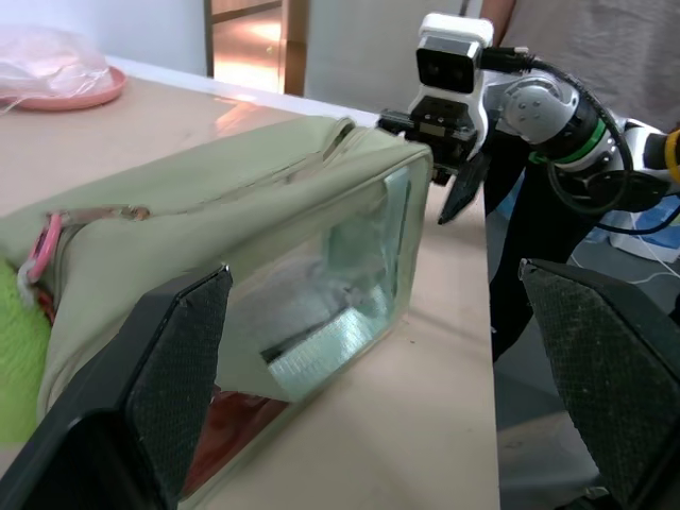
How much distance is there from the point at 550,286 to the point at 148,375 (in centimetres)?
7.8

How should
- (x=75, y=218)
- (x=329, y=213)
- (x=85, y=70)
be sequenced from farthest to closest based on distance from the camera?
(x=85, y=70) → (x=329, y=213) → (x=75, y=218)

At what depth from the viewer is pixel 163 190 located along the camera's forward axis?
0.603 feet

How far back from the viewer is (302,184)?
0.637ft

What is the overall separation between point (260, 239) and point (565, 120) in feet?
0.992

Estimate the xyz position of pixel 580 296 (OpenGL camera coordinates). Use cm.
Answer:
(4.4, -0.8, -7.8)

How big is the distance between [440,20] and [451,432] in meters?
0.276

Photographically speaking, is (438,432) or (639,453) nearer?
(639,453)

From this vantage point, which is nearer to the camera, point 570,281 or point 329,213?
point 570,281

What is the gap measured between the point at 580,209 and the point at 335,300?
27.6cm

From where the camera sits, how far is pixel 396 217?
0.867 feet

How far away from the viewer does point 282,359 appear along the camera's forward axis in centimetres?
23.5

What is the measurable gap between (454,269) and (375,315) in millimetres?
145

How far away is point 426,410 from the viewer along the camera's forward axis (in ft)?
0.911

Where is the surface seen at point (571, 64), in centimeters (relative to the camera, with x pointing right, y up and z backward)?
(41.0, 34.5, -74.8)

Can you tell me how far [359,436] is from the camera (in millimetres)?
257

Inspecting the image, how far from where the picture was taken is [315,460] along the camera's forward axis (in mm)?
240

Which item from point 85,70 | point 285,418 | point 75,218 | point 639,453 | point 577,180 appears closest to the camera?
point 639,453

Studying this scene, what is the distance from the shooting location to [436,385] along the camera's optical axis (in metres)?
0.296

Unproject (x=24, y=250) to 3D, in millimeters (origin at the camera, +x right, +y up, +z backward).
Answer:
(-112, 2, -144)

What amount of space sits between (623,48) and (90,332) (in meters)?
0.902

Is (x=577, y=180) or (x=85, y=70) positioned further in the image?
(x=85, y=70)

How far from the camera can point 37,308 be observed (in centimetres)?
14.0
